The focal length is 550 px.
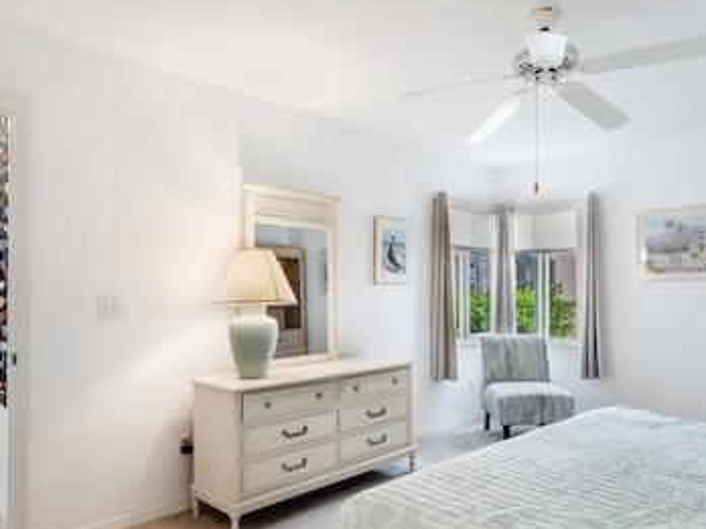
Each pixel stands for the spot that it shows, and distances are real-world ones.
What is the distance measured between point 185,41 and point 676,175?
3.73 meters

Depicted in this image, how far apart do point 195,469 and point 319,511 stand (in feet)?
2.43

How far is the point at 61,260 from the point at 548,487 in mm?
2510

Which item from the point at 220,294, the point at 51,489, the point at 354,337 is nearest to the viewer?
the point at 51,489

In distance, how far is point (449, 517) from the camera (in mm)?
1510

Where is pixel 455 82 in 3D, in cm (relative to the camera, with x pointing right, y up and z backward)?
(62, 107, -323)

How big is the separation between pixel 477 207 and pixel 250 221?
2492 millimetres

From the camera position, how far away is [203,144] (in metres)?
3.43

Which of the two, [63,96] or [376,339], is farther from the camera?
[376,339]

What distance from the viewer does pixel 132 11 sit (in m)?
2.58

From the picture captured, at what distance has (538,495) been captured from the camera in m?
1.63

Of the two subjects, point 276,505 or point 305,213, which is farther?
point 305,213

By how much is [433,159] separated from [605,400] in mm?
2627

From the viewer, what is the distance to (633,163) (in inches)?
177

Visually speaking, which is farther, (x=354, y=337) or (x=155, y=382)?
(x=354, y=337)

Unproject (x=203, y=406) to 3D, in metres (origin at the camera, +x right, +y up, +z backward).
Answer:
(-0.81, -0.79, -3.10)

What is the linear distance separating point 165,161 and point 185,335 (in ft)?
3.31

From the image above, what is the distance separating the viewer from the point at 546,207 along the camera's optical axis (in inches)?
199

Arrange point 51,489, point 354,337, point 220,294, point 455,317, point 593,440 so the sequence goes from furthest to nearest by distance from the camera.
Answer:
point 455,317
point 354,337
point 220,294
point 51,489
point 593,440

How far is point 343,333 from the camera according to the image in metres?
4.10

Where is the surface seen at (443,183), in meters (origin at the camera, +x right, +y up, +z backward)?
(0.84, 0.73, -4.95)

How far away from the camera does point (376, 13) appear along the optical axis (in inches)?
97.0

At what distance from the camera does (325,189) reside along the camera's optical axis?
406cm
